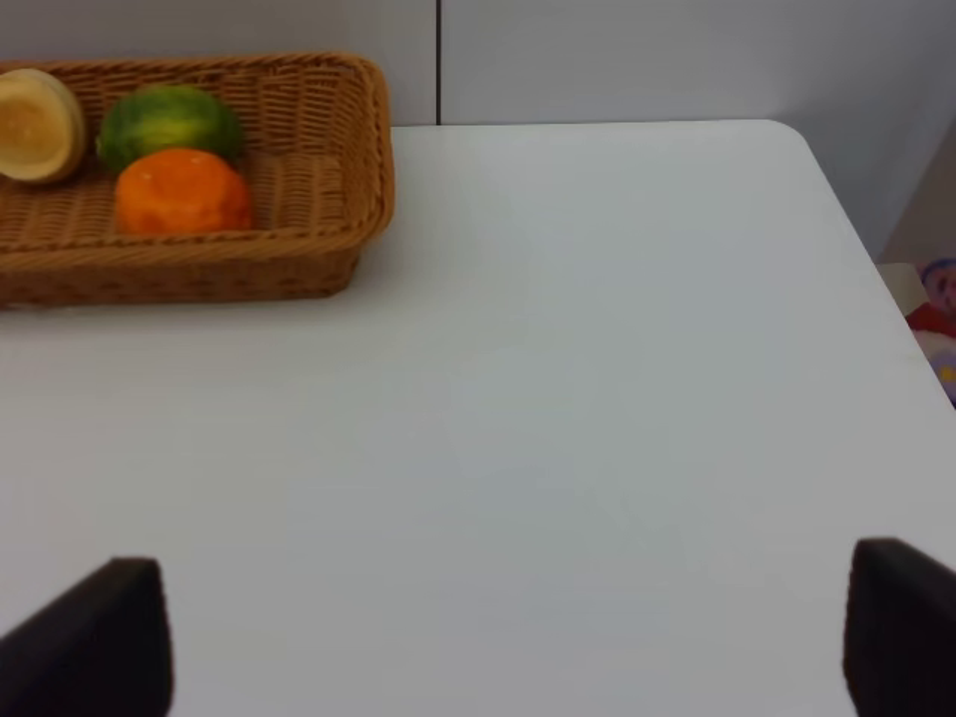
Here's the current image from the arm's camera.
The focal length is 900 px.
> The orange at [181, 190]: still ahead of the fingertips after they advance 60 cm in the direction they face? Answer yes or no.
No.
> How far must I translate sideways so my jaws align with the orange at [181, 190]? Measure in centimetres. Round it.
Left: 17 cm.
